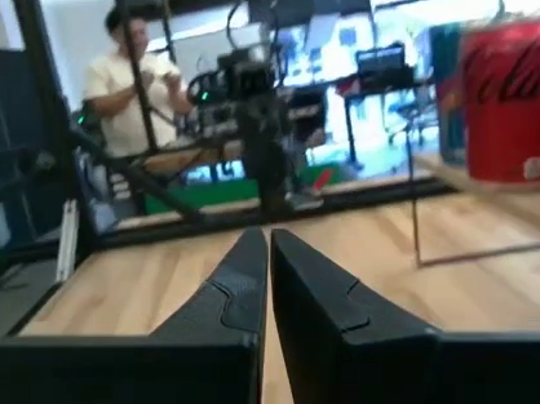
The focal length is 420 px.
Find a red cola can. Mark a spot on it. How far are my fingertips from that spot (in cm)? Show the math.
Where the fingertips would meet: at (277, 252), depth: about 10.9 cm
Red cola can: at (512, 45), depth: about 28.4 cm
Forward = object depth - fingertip depth = 28.4 - 10.9 = 17.5 cm
Right of the fingertips: about 17.6 cm
Down from the fingertips: about -11.0 cm
Total distance = sqrt(forward^2 + right^2 + down^2) = sqrt(17.5^2 + 17.6^2 + (-11.0)^2) = 27.1 cm
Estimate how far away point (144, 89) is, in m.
2.01
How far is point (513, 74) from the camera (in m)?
0.29
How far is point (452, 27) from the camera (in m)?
0.37
